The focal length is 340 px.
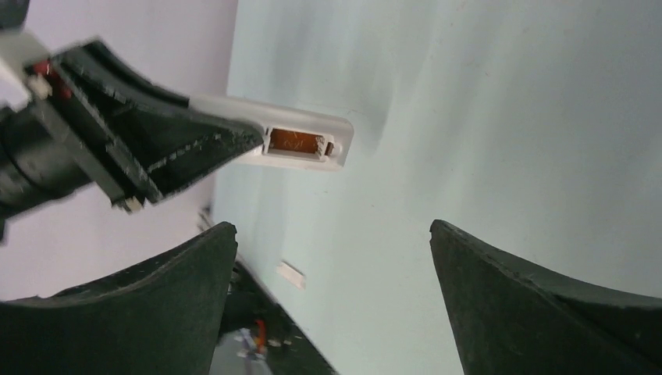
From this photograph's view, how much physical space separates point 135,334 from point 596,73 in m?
0.27

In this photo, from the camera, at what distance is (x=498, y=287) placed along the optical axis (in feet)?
0.29

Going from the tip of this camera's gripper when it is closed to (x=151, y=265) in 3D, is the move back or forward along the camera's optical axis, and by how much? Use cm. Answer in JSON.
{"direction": "back", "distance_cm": 5.5}

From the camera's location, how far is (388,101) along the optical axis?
344mm

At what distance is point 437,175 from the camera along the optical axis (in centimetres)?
30.2

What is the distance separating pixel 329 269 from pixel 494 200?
225 millimetres

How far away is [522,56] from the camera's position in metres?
0.25

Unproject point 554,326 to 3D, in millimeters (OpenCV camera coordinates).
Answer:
(44, 27, 66)

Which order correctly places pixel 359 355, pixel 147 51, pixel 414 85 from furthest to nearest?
pixel 147 51 → pixel 359 355 → pixel 414 85

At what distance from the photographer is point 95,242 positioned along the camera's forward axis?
674 millimetres

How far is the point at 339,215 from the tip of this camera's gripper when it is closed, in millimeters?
256

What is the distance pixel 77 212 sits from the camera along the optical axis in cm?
63.4

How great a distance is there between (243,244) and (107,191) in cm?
41.5

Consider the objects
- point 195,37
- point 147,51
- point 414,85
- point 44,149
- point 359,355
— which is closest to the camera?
point 44,149

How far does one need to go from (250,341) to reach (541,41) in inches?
23.19

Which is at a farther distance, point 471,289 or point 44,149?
point 44,149

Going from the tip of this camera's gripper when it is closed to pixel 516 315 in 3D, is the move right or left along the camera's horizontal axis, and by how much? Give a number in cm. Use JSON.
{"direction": "right", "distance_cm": 4.4}

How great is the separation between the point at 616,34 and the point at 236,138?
252mm

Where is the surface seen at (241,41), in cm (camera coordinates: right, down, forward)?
(-16.7, -26.8, 60.6)

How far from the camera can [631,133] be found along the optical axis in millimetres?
200

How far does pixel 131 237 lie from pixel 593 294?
81.5cm

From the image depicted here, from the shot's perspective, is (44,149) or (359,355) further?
(359,355)

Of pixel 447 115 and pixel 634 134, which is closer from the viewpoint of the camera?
pixel 634 134

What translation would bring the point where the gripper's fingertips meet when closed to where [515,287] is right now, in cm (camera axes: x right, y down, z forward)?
(4.4, 0.6, -6.9)

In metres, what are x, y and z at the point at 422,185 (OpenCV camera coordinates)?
(0.083, -0.003, 0.313)

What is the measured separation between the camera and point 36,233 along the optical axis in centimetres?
60.5

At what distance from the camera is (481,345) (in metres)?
0.10
